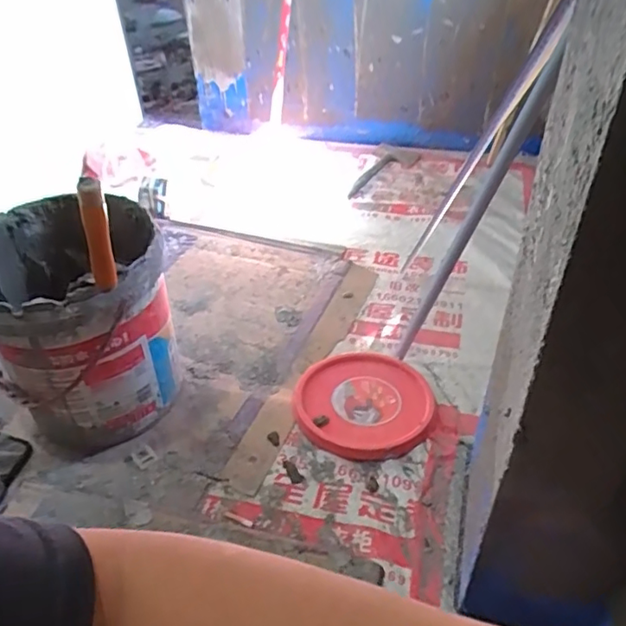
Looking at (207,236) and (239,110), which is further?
(239,110)

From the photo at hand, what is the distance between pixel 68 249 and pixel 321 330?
0.505 metres

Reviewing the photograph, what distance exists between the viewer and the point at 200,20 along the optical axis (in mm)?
1272

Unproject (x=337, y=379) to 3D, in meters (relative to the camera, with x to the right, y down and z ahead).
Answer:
(0.047, 0.127, 1.128)

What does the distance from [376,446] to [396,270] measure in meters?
0.486

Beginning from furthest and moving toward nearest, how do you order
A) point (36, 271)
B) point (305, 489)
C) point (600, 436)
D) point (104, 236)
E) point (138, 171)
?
point (138, 171), point (36, 271), point (305, 489), point (104, 236), point (600, 436)

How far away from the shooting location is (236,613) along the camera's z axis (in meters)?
0.272

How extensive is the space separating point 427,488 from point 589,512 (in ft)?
1.238

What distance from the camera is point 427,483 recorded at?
955 millimetres

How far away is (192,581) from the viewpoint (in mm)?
280

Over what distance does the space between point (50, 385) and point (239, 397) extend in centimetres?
33.4

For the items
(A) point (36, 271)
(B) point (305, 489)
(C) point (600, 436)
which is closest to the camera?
(C) point (600, 436)

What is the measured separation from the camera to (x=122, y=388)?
0.956 metres

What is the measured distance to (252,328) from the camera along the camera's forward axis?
1.252 m

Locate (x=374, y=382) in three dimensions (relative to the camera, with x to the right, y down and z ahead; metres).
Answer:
(0.117, 0.132, 1.113)

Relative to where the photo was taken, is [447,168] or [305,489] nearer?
[305,489]

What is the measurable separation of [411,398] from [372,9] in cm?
97.9

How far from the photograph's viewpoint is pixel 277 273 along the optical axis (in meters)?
1.353

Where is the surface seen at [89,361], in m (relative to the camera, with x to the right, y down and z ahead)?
(-0.338, 0.074, 0.892)

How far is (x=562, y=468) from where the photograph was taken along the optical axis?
0.567m

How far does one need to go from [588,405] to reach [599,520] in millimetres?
173

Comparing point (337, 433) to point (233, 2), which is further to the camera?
point (233, 2)

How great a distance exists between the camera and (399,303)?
1.293 metres
